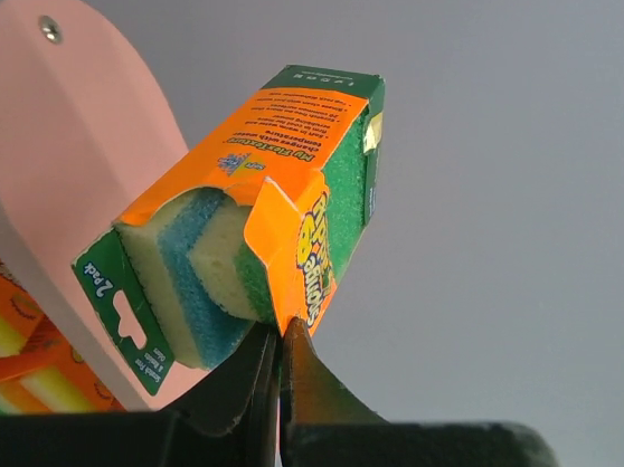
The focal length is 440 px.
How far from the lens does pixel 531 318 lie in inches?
22.25

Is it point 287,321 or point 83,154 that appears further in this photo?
point 83,154

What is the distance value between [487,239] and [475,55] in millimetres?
204

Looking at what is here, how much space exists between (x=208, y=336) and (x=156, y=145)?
195 millimetres

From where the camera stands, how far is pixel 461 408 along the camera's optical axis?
2.293 ft

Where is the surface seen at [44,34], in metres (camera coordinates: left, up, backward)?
(0.126, 0.093, -0.204)

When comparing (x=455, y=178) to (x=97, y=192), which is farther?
(x=455, y=178)

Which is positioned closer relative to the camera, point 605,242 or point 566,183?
point 566,183

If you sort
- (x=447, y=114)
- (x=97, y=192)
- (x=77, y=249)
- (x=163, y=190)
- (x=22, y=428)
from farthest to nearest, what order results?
(x=447, y=114), (x=97, y=192), (x=77, y=249), (x=163, y=190), (x=22, y=428)

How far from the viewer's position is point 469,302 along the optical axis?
55.0cm

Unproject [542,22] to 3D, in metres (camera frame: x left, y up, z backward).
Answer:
(-0.188, 0.172, -0.362)

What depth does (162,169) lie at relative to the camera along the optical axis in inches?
11.57

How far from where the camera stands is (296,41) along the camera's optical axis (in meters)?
0.356

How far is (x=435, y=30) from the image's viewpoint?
14.18 inches

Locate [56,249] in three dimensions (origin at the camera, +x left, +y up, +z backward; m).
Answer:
(0.112, -0.007, -0.188)

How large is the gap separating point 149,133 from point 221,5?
123 millimetres

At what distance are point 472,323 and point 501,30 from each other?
360 mm

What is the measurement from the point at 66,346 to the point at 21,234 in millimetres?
169

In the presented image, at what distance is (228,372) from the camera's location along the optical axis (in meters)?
0.092

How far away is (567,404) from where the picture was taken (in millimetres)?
681

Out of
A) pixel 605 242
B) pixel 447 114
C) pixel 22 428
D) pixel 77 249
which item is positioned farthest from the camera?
pixel 605 242

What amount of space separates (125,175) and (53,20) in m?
0.082

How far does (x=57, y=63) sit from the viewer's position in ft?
0.686
